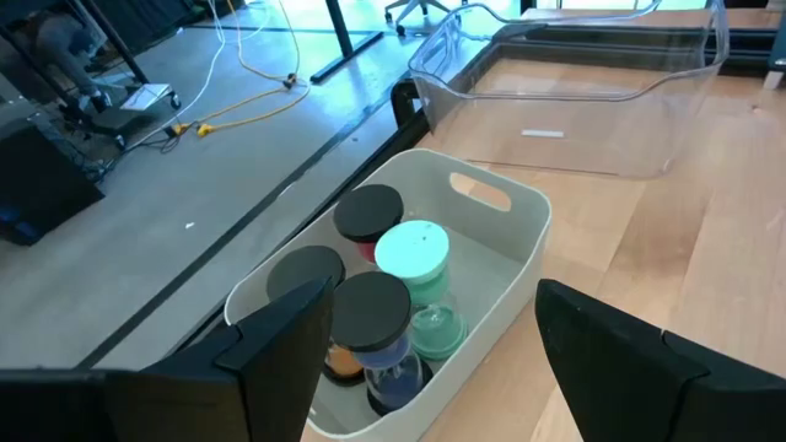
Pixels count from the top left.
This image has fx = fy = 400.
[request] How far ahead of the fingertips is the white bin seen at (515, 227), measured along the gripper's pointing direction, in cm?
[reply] 19 cm.
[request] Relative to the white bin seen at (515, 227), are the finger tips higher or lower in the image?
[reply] Lower.
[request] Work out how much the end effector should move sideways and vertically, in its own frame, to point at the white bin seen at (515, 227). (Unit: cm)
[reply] Right 8 cm; down 5 cm.
